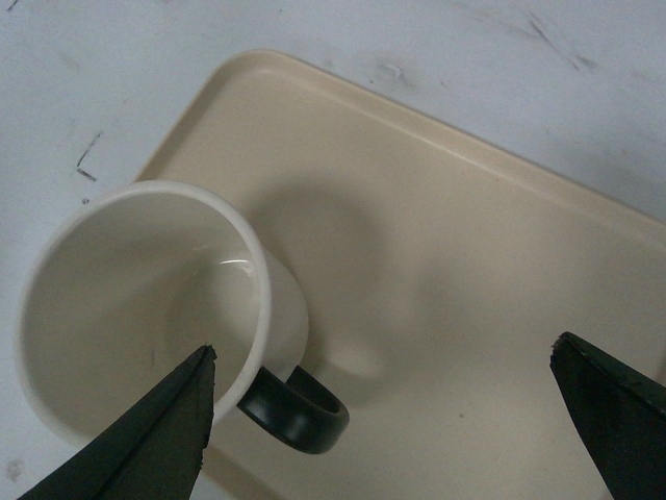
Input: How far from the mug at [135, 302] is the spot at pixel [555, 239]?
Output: 8.5 inches
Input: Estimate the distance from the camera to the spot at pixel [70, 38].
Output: 11.9 inches
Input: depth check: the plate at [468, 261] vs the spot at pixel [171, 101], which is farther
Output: the spot at pixel [171, 101]
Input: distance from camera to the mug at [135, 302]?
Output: 8.0 inches
